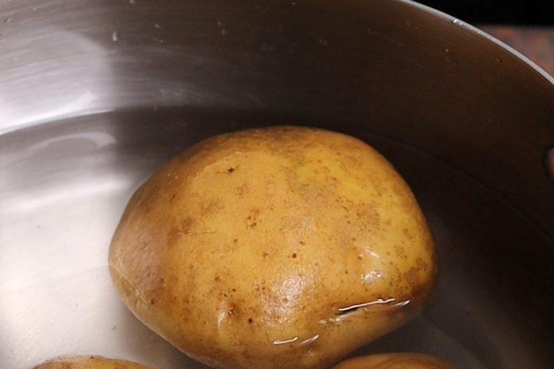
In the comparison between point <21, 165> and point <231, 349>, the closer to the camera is point <231, 349>.
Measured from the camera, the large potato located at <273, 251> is 42.6 cm away.
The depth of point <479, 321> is 48.4 cm.
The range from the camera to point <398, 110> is 51.0 cm.
